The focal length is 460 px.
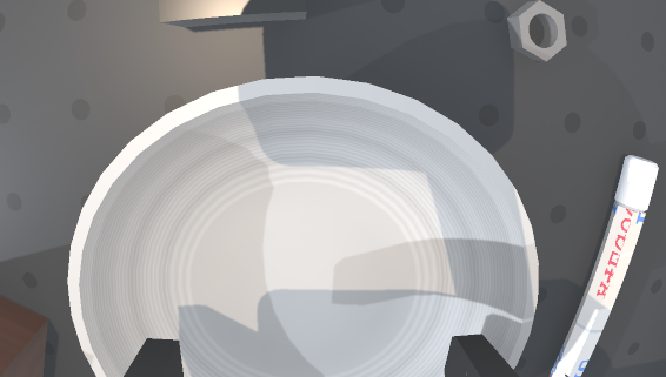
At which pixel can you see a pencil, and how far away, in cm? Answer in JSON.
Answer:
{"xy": [603, 281], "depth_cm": 11.7}

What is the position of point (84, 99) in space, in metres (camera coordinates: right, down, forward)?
(-0.062, -0.023, 0.101)

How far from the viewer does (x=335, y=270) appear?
0.114m

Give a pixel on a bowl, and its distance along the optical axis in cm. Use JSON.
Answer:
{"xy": [304, 273], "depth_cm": 11.4}

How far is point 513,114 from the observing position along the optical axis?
0.110 meters

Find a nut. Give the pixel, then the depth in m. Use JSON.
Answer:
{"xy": [550, 28], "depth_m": 0.101}

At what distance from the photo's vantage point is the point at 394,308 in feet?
0.390

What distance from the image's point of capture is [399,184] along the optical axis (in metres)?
0.105

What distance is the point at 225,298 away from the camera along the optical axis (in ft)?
0.377

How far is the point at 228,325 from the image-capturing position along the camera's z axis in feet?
0.386

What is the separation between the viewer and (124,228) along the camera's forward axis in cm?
9.5

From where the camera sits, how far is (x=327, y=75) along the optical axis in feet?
0.342

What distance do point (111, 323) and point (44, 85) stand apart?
0.064 metres

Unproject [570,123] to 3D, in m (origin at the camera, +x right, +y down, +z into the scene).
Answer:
(0.064, -0.017, 0.111)
